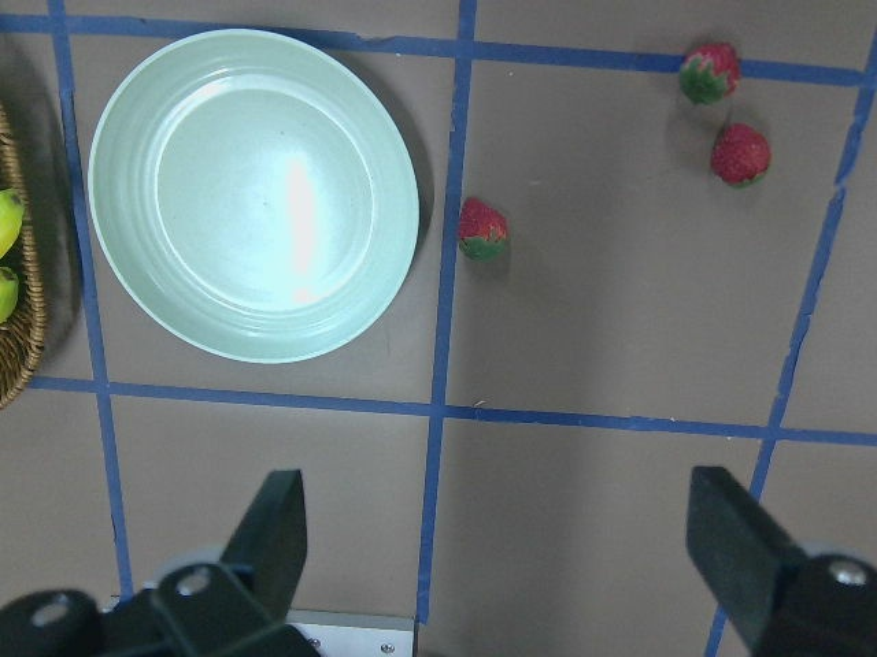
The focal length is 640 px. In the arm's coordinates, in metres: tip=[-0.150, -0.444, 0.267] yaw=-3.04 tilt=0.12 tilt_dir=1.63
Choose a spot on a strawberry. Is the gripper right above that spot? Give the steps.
Strawberry: at (710, 67)
Going straight down, the gripper lands at: (478, 261)
Error right in the image: about 0.126 m
Error up in the image: about 0.107 m
Image right, in the arm's axes = (cos(yaw), sin(yaw)) = (cos(-3.04), sin(-3.04)) = (-0.995, -0.101)
Image up, in the arm's axes = (-sin(yaw), cos(yaw)) = (0.101, -0.995)
Move = error right * image right + error up * image up = 0.126 * (-0.995, -0.101) + 0.107 * (0.101, -0.995) = (-0.115, -0.119) m
New position = tip + move = (-0.150, -0.444) + (-0.115, -0.119) = (-0.265, -0.563) m
Distance to move = sqrt((-0.115)^2 + (-0.119)^2) = 0.165 m
Lined up (within 0.02 m)? 0.165 >= 0.02, so no
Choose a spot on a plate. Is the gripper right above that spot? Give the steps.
Plate: at (254, 188)
Going straight down, the gripper lands at: (478, 261)
Error right in the image: about -0.138 m
Error up in the image: about 0.045 m
Image right, in the arm's axes = (cos(yaw), sin(yaw)) = (cos(-3.04), sin(-3.04)) = (-0.995, -0.101)
Image up, in the arm's axes = (-sin(yaw), cos(yaw)) = (0.101, -0.995)
Move = error right * image right + error up * image up = -0.138 * (-0.995, -0.101) + 0.045 * (0.101, -0.995) = (0.142, -0.031) m
New position = tip + move = (-0.150, -0.444) + (0.142, -0.031) = (-0.008, -0.475) m
Distance to move = sqrt(0.142^2 + (-0.031)^2) = 0.145 m
Lined up (within 0.02 m)? 0.145 >= 0.02, so no
